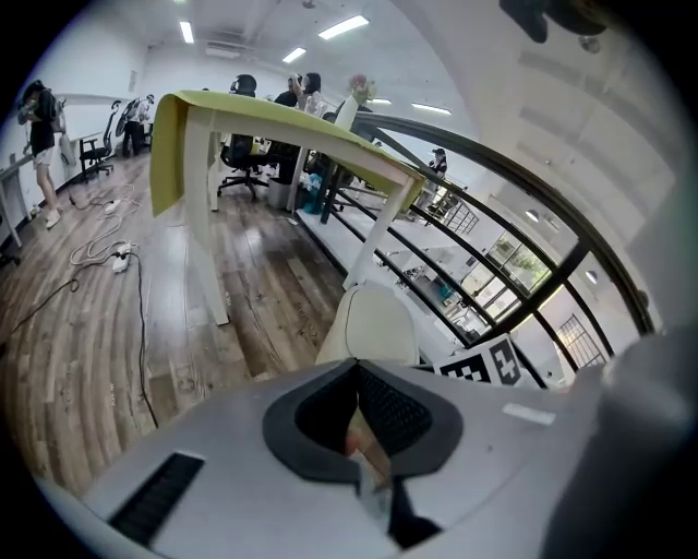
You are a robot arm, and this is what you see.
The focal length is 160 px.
| est. distance the surface at (x=276, y=216) to the surface at (x=250, y=311) | 103cm |
| est. distance the surface at (x=315, y=249) to the surface at (x=273, y=232) | 38cm |
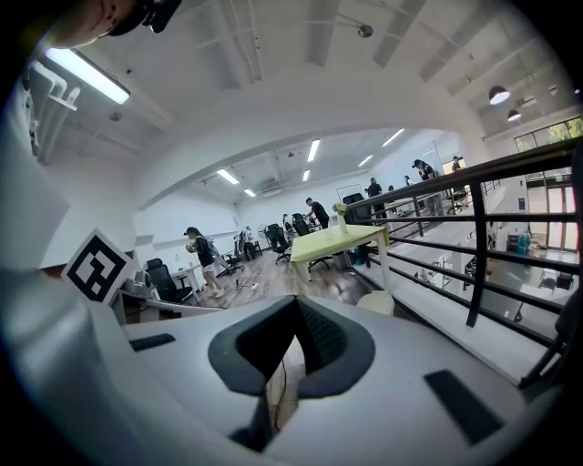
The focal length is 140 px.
| est. distance the surface at (x=209, y=193) to the surface at (x=387, y=268) | 580cm |
| est. distance the surface at (x=199, y=119) to the surface at (x=171, y=232) | 268cm |
